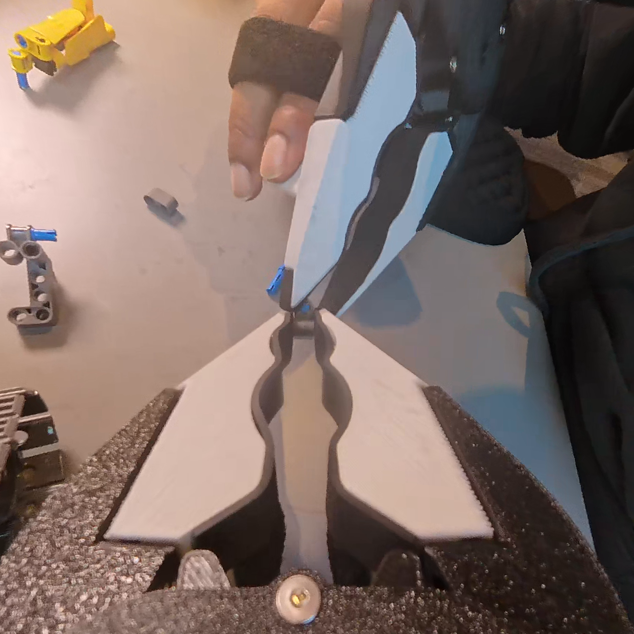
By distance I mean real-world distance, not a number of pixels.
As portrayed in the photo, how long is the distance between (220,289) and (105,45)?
0.180 meters

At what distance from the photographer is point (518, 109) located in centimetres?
35.1

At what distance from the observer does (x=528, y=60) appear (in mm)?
323

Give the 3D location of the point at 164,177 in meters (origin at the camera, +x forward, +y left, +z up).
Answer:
(0.222, 0.085, 0.075)

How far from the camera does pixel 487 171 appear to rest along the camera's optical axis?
11.72 inches

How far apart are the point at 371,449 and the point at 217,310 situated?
0.134 metres

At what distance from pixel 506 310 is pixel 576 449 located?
0.094 meters

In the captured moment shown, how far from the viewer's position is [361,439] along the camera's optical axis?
0.080 meters

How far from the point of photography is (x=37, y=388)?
150 mm

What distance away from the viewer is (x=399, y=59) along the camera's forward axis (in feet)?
0.466

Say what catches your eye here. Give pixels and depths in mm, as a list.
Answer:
- yellow sub-assembly (61,38): 218 mm
- grey table (128,292): 182 mm
- grey link (162,200): 204 mm
- blue pin (45,235): 159 mm

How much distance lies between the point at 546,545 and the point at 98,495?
77 millimetres

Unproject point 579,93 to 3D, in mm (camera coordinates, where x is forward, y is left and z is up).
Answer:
(335, -210, 176)

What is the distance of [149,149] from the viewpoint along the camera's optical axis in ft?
0.746

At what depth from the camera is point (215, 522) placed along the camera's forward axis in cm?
6.2
